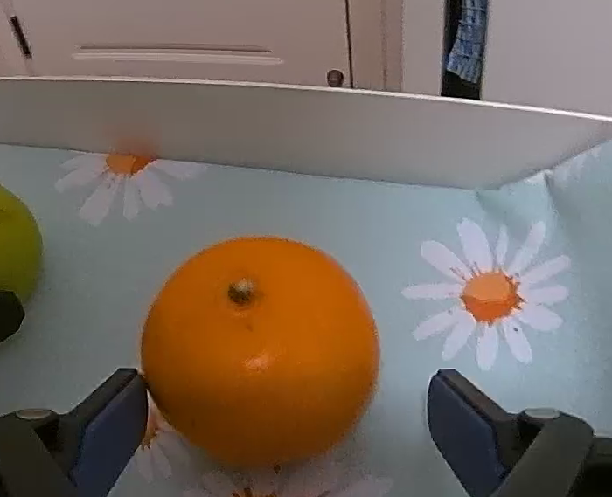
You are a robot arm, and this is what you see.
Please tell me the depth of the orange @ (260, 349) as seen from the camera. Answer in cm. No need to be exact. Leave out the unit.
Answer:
14
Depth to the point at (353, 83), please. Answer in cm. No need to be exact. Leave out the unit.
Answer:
126
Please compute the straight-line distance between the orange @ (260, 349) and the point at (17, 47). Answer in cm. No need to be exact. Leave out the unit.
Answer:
146
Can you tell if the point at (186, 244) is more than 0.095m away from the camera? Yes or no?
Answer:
Yes
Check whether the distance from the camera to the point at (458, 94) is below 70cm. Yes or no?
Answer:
Yes
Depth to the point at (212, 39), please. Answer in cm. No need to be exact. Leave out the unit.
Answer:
125
